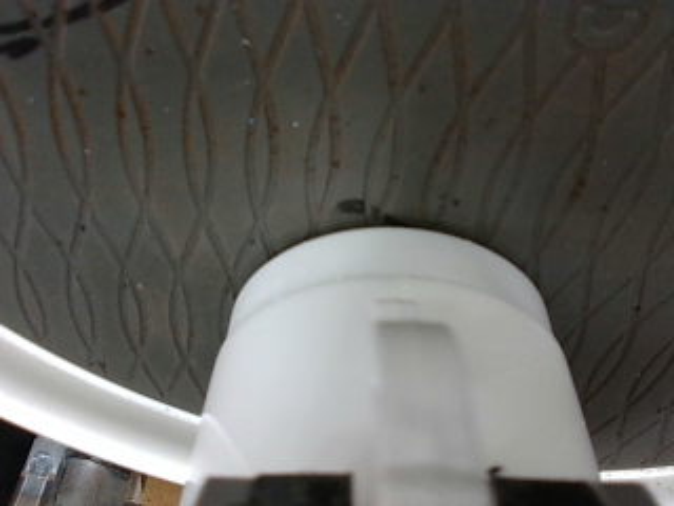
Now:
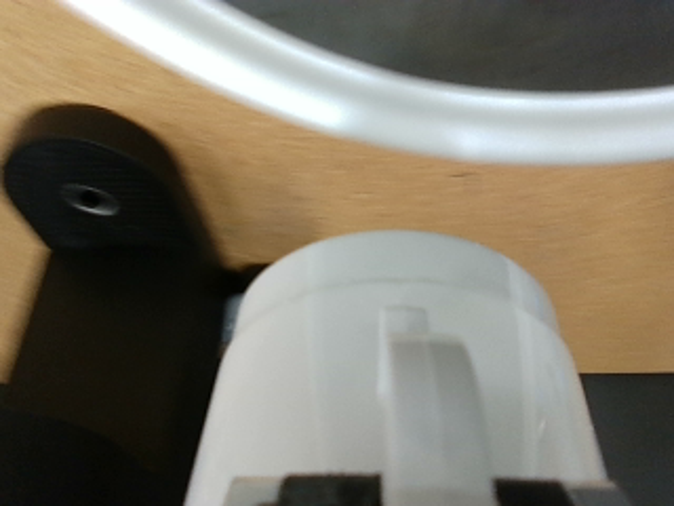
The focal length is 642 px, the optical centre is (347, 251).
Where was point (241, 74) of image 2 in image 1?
[36, 415]
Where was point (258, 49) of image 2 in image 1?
[61, 389]
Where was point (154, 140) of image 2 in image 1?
out of view
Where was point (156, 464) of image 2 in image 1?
out of view
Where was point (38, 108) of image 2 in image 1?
out of view
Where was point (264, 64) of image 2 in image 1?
[65, 404]
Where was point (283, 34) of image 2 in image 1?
[92, 375]
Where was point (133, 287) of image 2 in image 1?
out of view
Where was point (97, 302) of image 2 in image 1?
out of view
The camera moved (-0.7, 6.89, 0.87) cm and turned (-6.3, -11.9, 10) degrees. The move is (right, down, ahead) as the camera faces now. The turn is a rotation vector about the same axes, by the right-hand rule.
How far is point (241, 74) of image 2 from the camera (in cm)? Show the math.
Same point in image 1: (36, 415)
Lens distortion: small
With the camera's turn undone = (36, 415) rotated by (6.3, 11.9, -10) degrees = (216, 369)
Disparity in y = 369 − 74 = 295 px
Pixels from centre = 369 − 251 = 118 px
Depth = (focal length × move down − pixels from centre × move ahead) / disparity = (642 × 6.89 − 118 × 0.87) / 295 = (4423.38 − 102.66) / 295 = 4320.72 / 295 = 14.6 cm
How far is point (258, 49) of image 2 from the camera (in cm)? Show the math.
Same point in image 1: (61, 389)
Lens distortion: small
With the camera's turn undone = (61, 389) rotated by (6.3, 11.9, -10) degrees = (232, 343)
Disparity in y = 343 − 49 = 294 px
Pixels from centre = 343 − 251 = 92 px
Depth = (focal length × move down − pixels from centre × move ahead) / disparity = (642 × 6.89 − 92 × 0.87) / 294 = (4423.38 − 80.04) / 294 = 4343.34 / 294 = 14.8 cm
